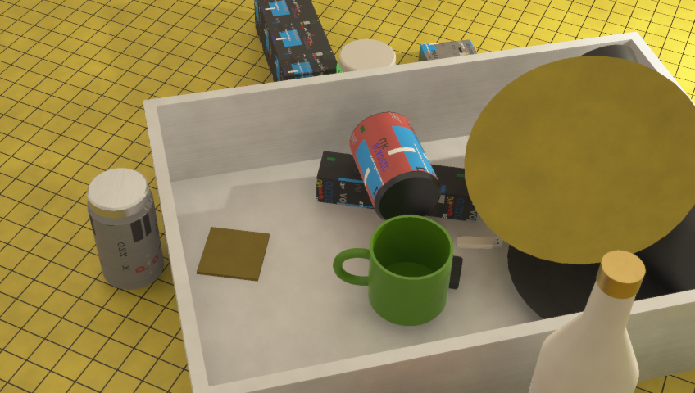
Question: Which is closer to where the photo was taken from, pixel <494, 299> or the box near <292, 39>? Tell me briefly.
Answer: It looks like pixel <494, 299> is nearer.

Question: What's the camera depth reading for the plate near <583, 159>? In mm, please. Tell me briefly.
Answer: 1006 millimeters from the camera.

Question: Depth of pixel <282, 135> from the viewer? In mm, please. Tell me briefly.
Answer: Roughly 1125 millimeters.

